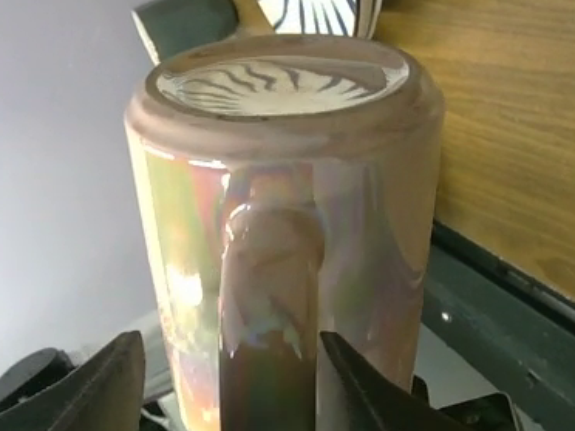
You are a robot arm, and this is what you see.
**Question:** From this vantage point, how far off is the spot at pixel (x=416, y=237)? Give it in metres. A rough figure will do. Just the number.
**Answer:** 0.15

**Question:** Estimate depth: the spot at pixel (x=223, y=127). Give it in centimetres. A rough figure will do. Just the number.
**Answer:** 13

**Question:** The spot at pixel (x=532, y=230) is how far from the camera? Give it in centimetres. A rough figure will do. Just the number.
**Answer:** 37

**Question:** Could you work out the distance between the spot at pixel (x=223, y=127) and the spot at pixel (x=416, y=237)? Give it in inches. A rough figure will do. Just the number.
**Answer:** 2

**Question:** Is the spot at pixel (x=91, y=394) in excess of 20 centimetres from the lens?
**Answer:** No.

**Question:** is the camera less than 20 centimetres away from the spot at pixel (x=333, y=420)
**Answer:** Yes.

